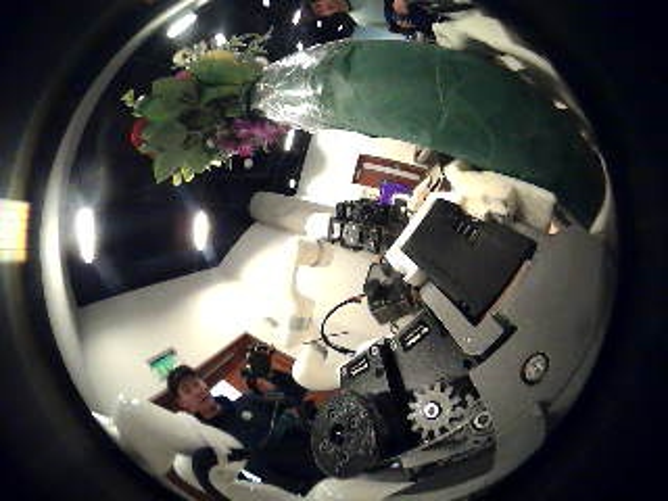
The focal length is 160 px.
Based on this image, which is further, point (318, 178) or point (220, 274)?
point (318, 178)

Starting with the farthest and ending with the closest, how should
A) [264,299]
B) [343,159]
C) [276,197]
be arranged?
[343,159] → [276,197] → [264,299]

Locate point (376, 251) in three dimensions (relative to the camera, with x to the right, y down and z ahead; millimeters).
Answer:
(70, 7, 229)

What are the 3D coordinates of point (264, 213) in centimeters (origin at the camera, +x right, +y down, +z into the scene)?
(-122.6, -61.3, 279.5)

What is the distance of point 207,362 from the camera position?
84.7 cm

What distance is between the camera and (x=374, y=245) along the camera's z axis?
0.750 feet

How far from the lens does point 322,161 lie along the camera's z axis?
4.07 meters

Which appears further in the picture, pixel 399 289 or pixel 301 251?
pixel 301 251

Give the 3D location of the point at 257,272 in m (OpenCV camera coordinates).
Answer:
(-1.082, 0.388, 2.240)

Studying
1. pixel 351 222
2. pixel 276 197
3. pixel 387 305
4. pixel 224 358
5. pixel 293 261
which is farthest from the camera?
pixel 276 197

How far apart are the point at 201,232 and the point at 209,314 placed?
3.865 feet

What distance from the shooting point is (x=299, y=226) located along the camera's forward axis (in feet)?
8.68

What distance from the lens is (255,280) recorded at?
213.3 centimetres

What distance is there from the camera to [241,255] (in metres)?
2.41

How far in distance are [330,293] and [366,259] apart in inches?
33.58

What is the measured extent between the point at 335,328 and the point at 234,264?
1.80 meters

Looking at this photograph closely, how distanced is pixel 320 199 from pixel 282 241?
2.05 m

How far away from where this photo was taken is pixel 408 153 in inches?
137.54

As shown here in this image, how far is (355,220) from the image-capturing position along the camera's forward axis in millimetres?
262

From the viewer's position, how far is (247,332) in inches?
54.00

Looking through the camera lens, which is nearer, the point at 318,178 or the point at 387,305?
the point at 387,305

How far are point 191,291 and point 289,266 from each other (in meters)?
2.11

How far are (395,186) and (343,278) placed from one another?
1470 mm
